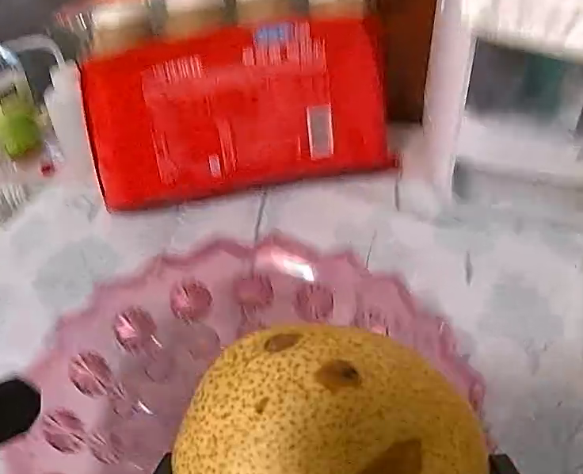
<question>Measured from the camera, is pixel [340, 353] farther than pixel [28, 74]? Write 1 for yes and 0 for no.</question>
<answer>0</answer>
<question>How far away from the viewer does pixel [7, 397] sit? I need it in centimetres. A rough figure will do.</question>
<answer>11</answer>
<question>What's the spatial distance between pixel [28, 74] and pixel [2, 192]? I need it in centimetres. A rough figure will do.</question>
<answer>16</answer>
<question>How far is pixel [7, 397] from pixel [237, 128]? I need it in centimetres. A rough figure will do.</question>
<answer>36</answer>
<question>Looking at this photo, is pixel [546, 266] farther from the camera than pixel [271, 361]? Write 1 for yes and 0 for no.</question>
<answer>1</answer>
<question>Depth estimate for pixel [237, 128], please. I need it in centimetres. A rough figure will do.</question>
<answer>44</answer>
<question>how far away is pixel [2, 192] from the camera in this shot
I need it in centimetres. A rough figure will do.</question>
<answer>50</answer>
